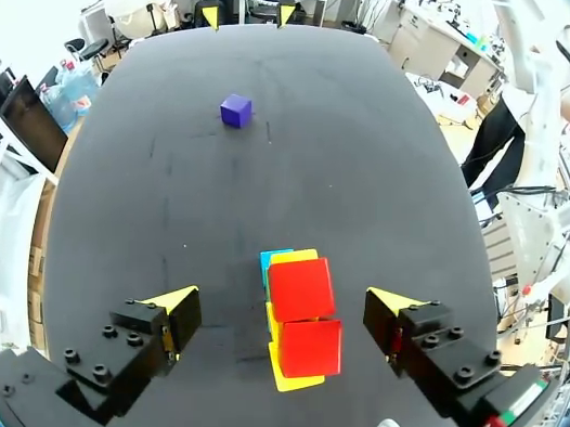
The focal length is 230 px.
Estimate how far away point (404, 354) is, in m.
0.060
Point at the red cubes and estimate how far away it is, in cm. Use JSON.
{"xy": [301, 289], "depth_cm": 10.8}
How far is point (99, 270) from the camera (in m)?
0.199
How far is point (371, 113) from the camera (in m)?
0.340
